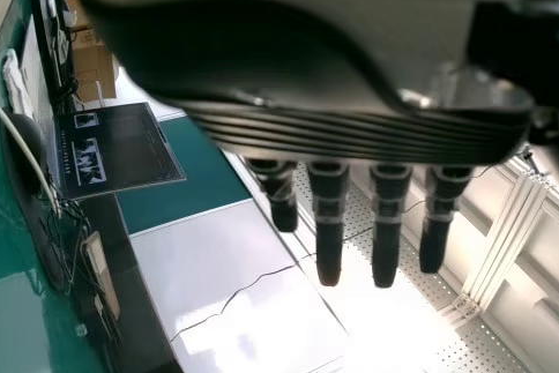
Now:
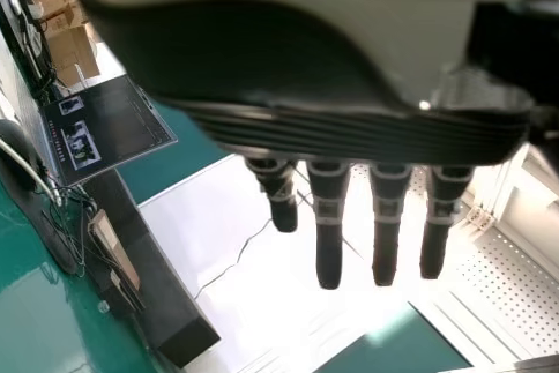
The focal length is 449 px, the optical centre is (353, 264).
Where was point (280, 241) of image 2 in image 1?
[268, 299]
